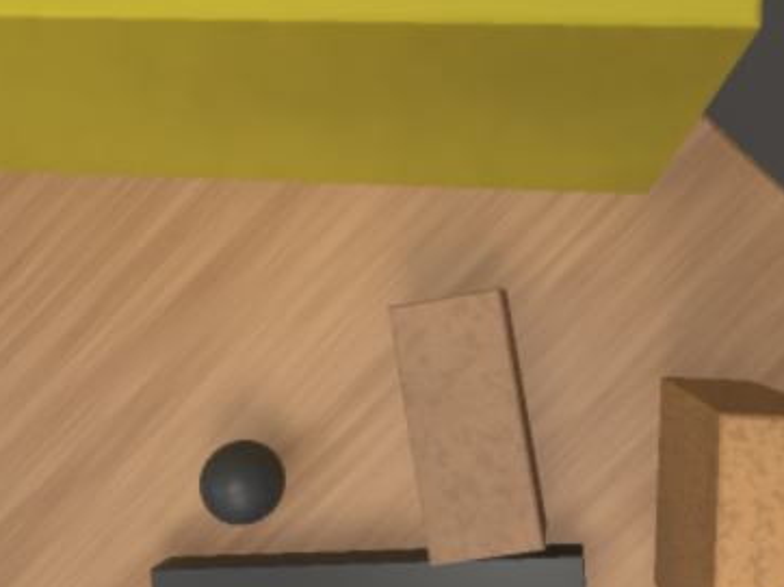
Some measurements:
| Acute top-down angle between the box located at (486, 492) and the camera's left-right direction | 80° |
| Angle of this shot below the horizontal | 78° |
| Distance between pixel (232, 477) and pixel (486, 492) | 7.3 cm |
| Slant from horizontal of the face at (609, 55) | 90° |
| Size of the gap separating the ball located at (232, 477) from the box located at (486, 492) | 4.3 cm |
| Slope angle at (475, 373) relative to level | 0° |
